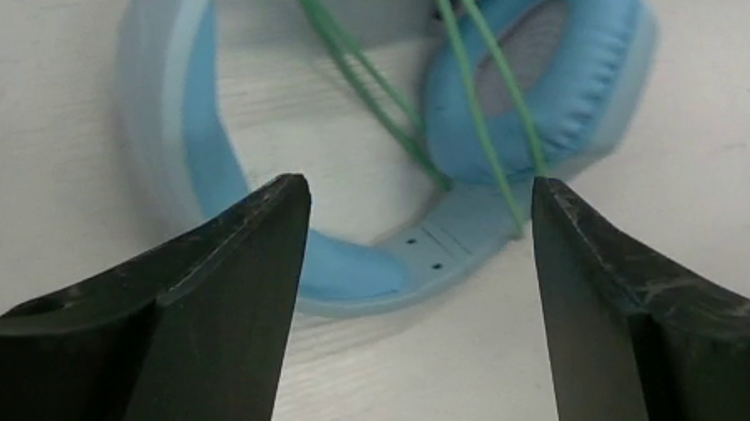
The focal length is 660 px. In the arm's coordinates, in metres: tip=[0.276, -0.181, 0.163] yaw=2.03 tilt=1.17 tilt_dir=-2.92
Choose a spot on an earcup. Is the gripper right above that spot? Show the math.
Earcup: at (566, 20)
Where the gripper would land: (260, 225)
Offset right in the image ~ 0.090 m
Offset up in the image ~ 0.077 m
Image right, in the arm's axes = (cos(yaw), sin(yaw)) = (cos(2.03), sin(2.03)) = (-0.443, 0.896)
Image up, in the arm's axes = (-sin(yaw), cos(yaw)) = (-0.896, -0.443)
Move = offset right * image right + offset up * image up = 0.090 * (-0.443, 0.896) + 0.077 * (-0.896, -0.443) = (-0.109, 0.047) m
Target = tip + move = (0.276, -0.181) + (-0.109, 0.047) = (0.167, -0.134) m
Distance to move = sqrt((-0.109)**2 + 0.047**2) = 0.119 m
Lined up (within 0.02 m)? 0.119 >= 0.02, so no
